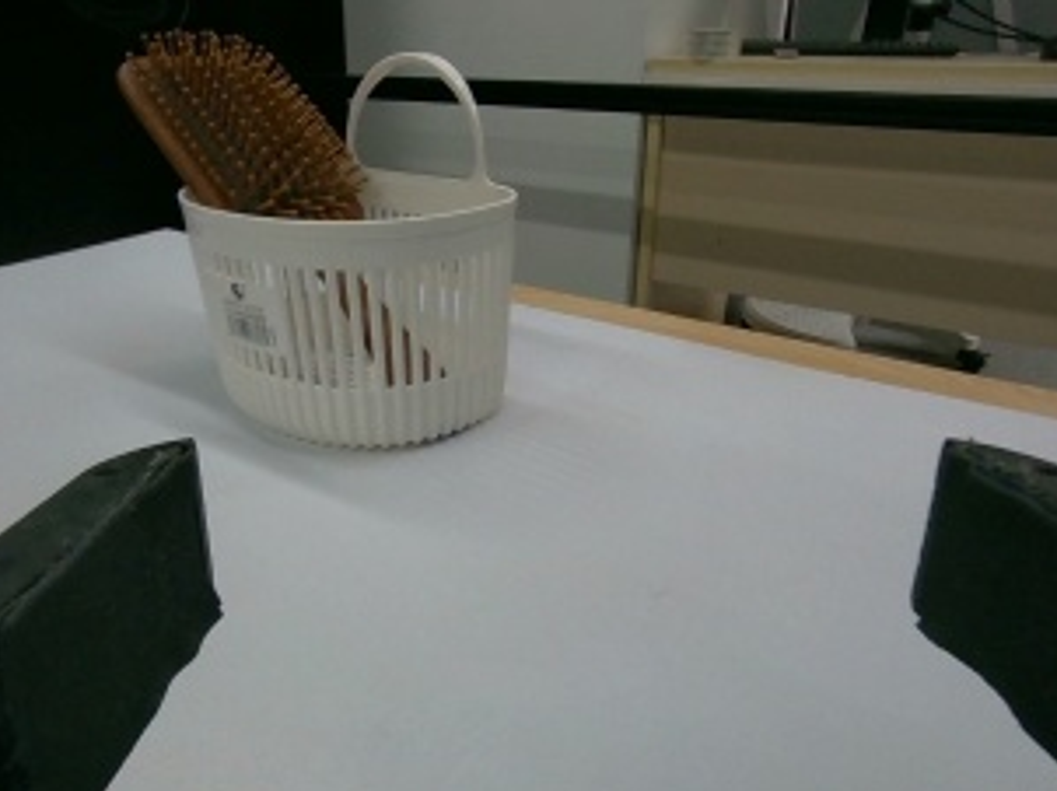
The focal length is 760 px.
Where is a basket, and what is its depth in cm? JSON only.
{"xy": [355, 306], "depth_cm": 30.0}
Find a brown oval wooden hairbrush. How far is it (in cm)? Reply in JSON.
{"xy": [243, 134], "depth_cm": 36.2}
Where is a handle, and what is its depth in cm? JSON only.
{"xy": [393, 61], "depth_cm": 35.6}
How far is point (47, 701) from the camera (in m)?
0.061
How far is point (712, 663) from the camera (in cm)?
22.1
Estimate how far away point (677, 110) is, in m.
1.117
